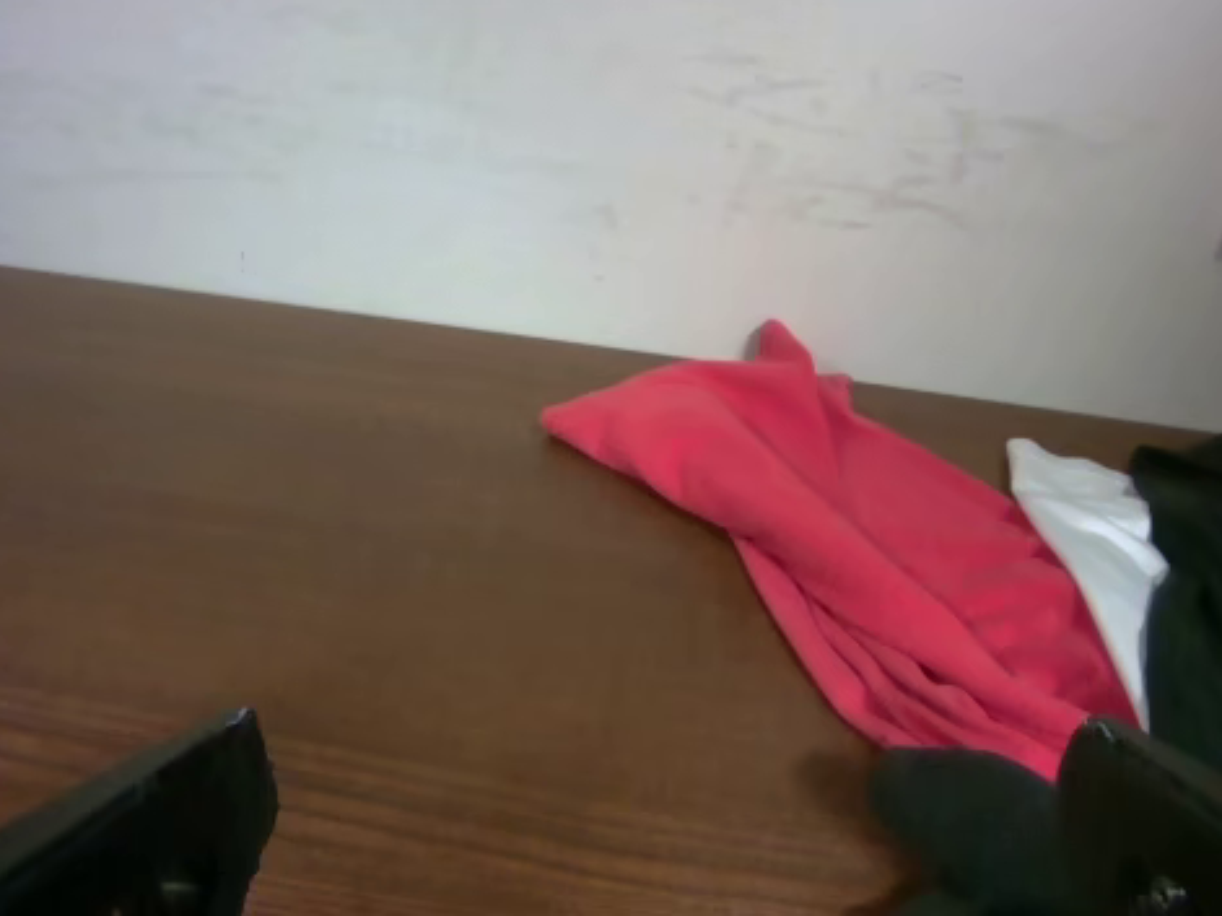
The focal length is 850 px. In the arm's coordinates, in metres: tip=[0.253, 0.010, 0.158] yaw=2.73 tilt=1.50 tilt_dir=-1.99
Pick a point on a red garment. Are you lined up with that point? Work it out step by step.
Red garment: pixel (917, 590)
Spot straight below the gripper: below the picture
Gap right in the picture: about 0.124 m
Gap up in the picture: about 0.222 m
Picture right, in the arm's axes = (cos(yaw), sin(yaw)) = (cos(2.73), sin(2.73)) = (-0.916, 0.400)
Picture up, in the arm's axes = (-sin(yaw), cos(yaw)) = (-0.400, -0.916)
Move = gap right * picture right + gap up * picture up = 0.124 * (-0.916, 0.400) + 0.222 * (-0.400, -0.916) = (-0.202, -0.154) m
New position = tip + move = (0.253, 0.010) + (-0.202, -0.154) = (0.051, -0.144) m
Length of the move = sqrt((-0.202)^2 + (-0.154)^2) = 0.254 m
Lined up (within 0.02 m)? 0.254 >= 0.02, so no
